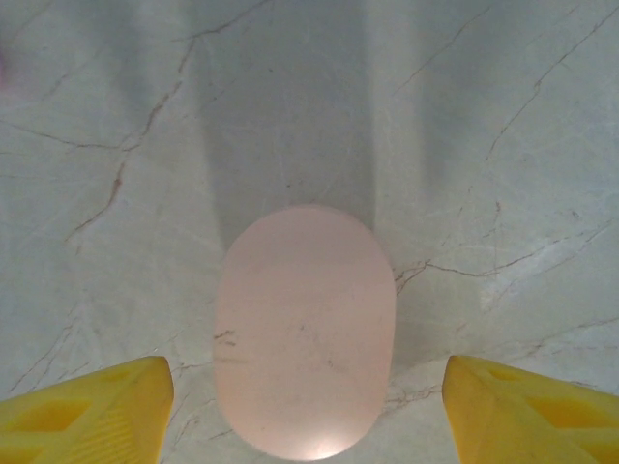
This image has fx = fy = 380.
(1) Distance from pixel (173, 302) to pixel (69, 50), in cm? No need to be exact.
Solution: 8 centimeters.
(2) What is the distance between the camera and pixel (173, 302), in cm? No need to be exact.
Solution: 11 centimeters.
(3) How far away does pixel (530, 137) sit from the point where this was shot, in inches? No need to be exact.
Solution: 4 inches.
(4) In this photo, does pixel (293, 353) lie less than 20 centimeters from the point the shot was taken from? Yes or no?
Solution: Yes.
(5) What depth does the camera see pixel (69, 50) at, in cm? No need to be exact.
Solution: 10 centimeters.
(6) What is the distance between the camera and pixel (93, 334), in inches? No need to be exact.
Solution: 4 inches.
